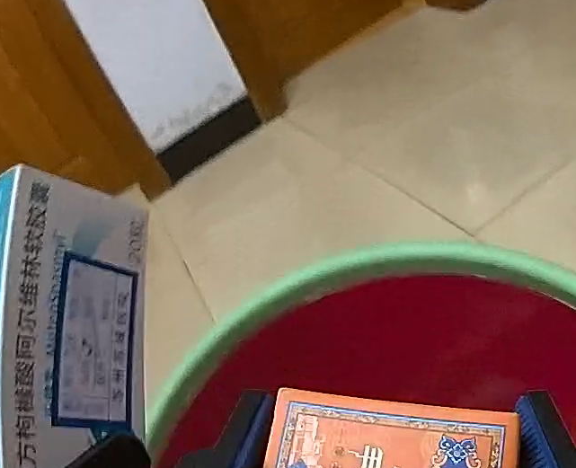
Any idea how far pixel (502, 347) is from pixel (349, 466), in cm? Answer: 15.4 centimetres.
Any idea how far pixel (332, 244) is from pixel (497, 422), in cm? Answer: 110.2 centimetres.
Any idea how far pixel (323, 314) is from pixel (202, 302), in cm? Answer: 102.4 centimetres.
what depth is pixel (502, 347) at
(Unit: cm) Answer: 22.4 centimetres.
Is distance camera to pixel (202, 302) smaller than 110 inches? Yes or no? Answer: Yes.
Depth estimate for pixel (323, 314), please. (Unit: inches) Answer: 10.0 inches.
